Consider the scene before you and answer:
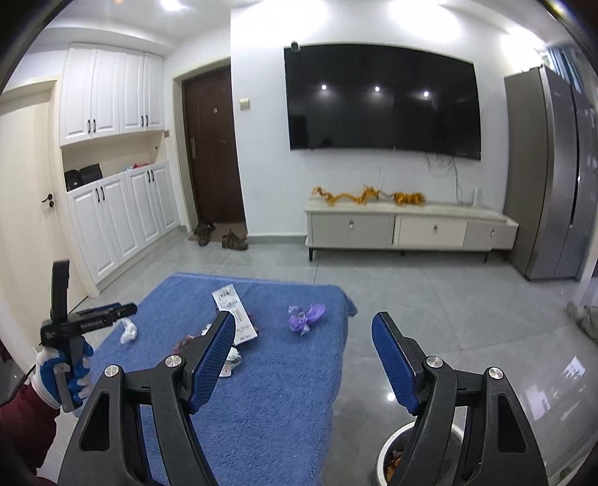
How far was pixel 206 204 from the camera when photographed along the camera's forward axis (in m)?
2.781

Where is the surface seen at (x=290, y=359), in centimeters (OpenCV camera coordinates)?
(-2.5, 21.1, 43.3)

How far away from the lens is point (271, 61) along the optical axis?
138.0 cm

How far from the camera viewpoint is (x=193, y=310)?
1.913 ft

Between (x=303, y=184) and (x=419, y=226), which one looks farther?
(x=303, y=184)

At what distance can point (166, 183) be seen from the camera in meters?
2.381

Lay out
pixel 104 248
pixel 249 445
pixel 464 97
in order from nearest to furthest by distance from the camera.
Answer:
pixel 249 445
pixel 464 97
pixel 104 248

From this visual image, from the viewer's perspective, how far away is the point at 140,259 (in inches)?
80.91

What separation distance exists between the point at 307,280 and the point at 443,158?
1.464m

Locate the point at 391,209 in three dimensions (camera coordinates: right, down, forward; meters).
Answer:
(0.631, -0.326, 1.545)

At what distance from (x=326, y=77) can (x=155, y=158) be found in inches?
89.94

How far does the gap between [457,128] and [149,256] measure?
318.5 cm

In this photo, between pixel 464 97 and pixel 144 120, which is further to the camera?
pixel 144 120

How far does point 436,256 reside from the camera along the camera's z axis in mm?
1716

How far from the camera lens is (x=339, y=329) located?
0.507 metres

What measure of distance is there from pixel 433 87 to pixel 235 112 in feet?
5.383

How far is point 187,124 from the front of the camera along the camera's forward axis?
2.329m

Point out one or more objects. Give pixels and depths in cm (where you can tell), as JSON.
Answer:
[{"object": "low TV cabinet", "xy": [411, 228], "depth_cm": 154.4}, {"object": "grey fridge", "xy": [552, 179]}, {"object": "large TV", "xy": [381, 100], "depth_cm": 135.3}, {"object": "white-rimmed bin", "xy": [392, 445]}]
